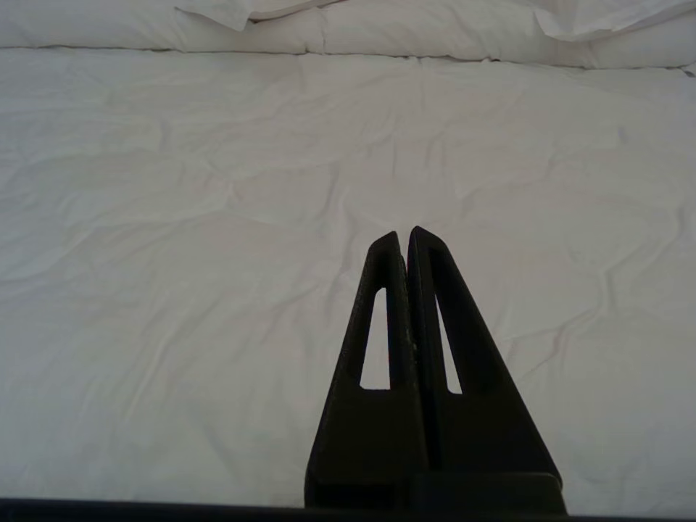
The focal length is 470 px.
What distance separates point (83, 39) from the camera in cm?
99.3

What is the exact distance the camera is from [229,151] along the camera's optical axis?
2.309 ft

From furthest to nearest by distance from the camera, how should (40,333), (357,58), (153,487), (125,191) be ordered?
(357,58) → (125,191) → (40,333) → (153,487)

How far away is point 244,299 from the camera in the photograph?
47.2cm

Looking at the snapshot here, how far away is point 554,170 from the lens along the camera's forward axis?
0.702 metres

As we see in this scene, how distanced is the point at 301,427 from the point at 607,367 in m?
0.282

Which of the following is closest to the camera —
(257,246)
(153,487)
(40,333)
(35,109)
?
(153,487)

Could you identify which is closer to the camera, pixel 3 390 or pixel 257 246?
pixel 3 390

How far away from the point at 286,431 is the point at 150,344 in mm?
151

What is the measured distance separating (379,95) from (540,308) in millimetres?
563

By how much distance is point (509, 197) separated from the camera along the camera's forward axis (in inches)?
25.13

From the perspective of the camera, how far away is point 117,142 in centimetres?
71.5

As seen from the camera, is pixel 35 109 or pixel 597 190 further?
pixel 35 109

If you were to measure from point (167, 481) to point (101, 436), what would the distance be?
64mm

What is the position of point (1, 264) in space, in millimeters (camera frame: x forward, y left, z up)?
(502, 361, -4)

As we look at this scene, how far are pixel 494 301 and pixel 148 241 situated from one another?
1.253 feet

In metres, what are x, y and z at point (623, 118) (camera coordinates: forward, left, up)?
(0.862, -0.506, 0.262)

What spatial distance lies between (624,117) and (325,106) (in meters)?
0.551

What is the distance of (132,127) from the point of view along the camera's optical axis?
750mm

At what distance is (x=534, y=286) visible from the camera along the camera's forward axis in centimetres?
50.3

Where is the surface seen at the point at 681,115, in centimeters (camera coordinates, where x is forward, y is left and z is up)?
(88.0, -63.1, 27.5)

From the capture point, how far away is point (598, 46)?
1029 mm

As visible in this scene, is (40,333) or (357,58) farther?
(357,58)
